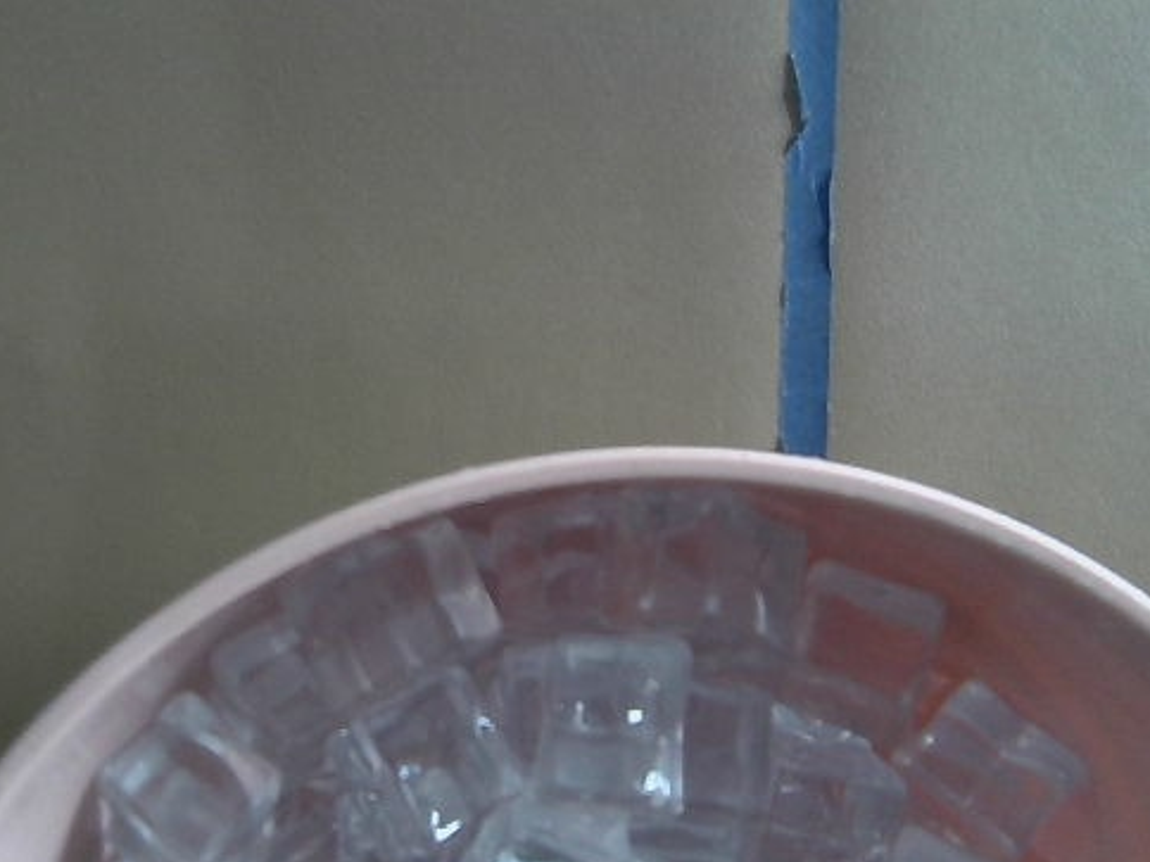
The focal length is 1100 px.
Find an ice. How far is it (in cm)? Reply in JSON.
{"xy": [984, 772], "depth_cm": 18.2}
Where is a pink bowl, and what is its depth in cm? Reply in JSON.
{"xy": [1087, 654], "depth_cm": 15.4}
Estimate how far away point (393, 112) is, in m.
0.221
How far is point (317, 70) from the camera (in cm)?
21.9
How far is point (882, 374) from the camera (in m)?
0.227
